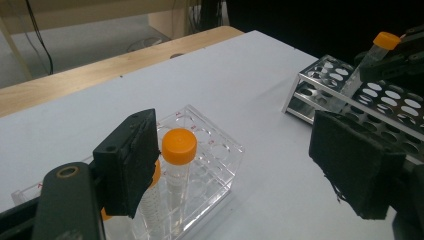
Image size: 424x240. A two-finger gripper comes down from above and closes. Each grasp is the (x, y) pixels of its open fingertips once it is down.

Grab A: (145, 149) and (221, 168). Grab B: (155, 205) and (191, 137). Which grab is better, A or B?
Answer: A

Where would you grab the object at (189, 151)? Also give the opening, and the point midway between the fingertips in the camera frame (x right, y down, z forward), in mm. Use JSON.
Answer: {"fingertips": [[151, 138], [215, 202]], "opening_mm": 68, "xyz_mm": [-22, 33, 150]}

